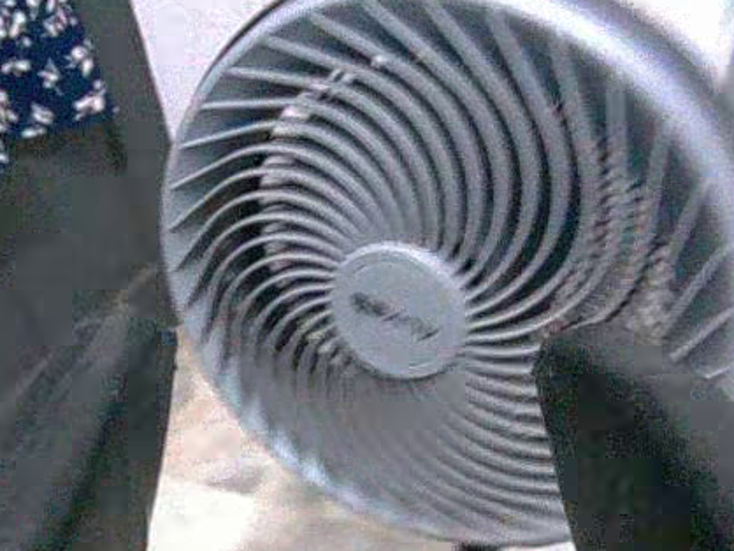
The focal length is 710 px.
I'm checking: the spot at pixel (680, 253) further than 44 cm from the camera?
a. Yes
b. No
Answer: b
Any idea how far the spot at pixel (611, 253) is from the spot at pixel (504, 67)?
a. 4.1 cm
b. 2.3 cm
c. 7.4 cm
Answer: c
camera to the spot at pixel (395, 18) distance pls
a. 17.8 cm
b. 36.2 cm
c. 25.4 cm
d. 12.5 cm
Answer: c
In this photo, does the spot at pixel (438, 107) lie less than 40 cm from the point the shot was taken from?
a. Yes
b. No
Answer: a
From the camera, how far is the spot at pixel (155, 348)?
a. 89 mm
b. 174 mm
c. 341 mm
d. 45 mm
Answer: a
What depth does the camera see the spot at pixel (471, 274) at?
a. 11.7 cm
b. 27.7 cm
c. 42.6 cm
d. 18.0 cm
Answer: b
